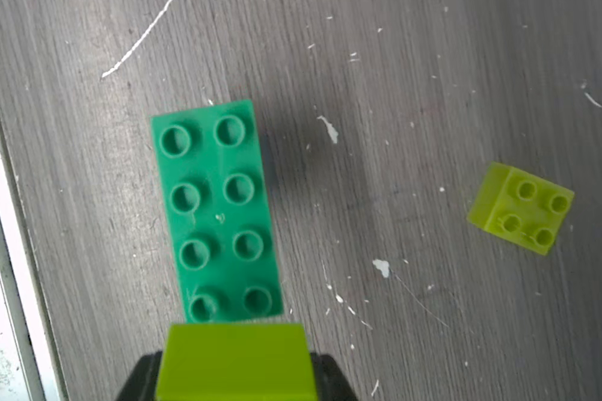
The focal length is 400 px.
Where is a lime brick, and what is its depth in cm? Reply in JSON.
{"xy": [235, 398], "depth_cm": 7.4}
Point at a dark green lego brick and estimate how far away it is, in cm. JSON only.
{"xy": [207, 142], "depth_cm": 12.0}
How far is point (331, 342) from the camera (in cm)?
22.2
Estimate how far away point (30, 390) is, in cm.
24.1
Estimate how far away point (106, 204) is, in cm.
22.6
